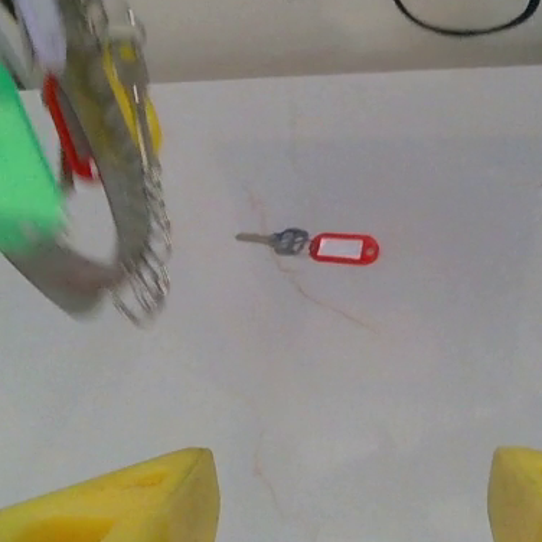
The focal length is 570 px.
1. Report fingertip-to-silver key @ (290, 241) range. Give it in meters. Leave out the unit.
0.311
2. Sideways distance, fingertips to the red-tagged key @ (340, 248) (meters)?
left 0.006
